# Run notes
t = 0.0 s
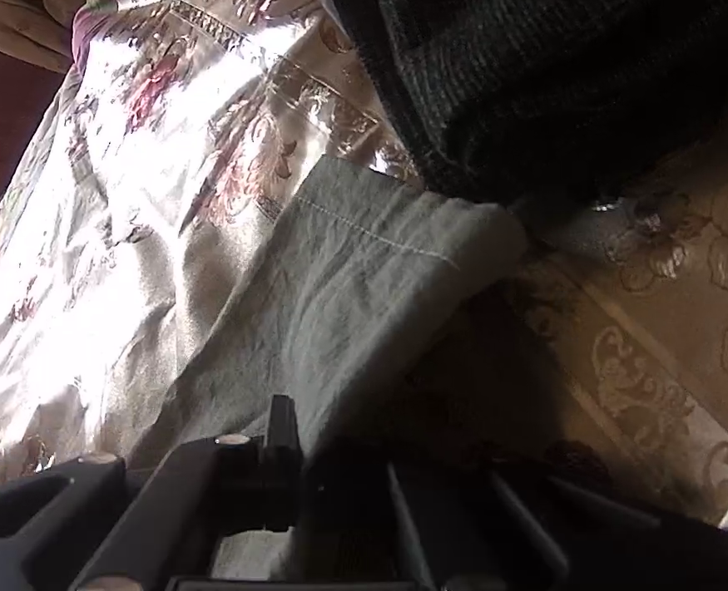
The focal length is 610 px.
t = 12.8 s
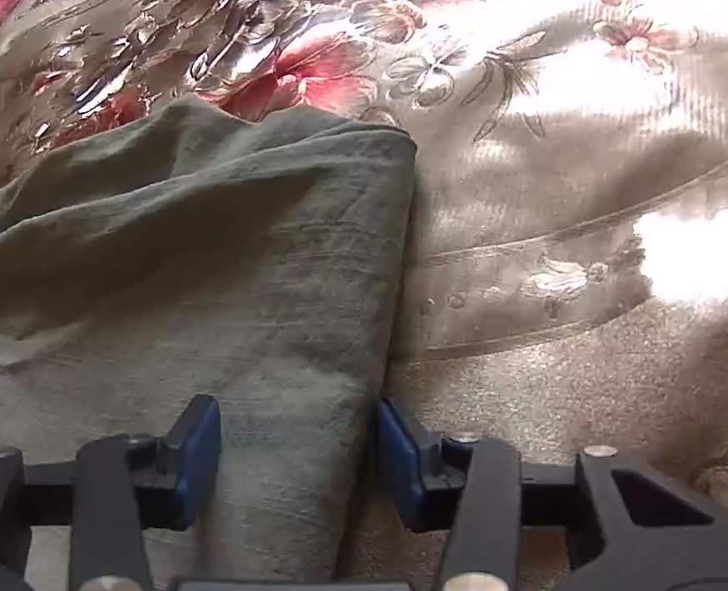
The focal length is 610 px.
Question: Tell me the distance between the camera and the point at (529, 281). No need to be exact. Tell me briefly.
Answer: It's roughly 17 cm from the lens.

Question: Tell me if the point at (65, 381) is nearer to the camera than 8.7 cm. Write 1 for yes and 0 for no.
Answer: 0

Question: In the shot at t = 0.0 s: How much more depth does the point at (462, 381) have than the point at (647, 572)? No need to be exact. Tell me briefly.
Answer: Roughly 10 cm.

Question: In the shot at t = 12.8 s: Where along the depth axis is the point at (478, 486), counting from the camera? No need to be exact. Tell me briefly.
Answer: About 9 cm from the camera.

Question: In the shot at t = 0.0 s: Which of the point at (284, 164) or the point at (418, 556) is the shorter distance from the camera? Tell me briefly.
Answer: The point at (418, 556) is nearer.

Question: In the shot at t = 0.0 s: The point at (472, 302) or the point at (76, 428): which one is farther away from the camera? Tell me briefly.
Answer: The farther one is the point at (76, 428).

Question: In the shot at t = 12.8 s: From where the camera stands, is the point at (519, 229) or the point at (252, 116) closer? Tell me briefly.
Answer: The point at (519, 229) sits closer.

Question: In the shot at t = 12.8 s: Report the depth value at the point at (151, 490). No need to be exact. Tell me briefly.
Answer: 9 cm.

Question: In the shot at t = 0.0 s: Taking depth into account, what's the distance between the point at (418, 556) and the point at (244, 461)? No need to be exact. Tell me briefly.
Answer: Roughly 4 cm.

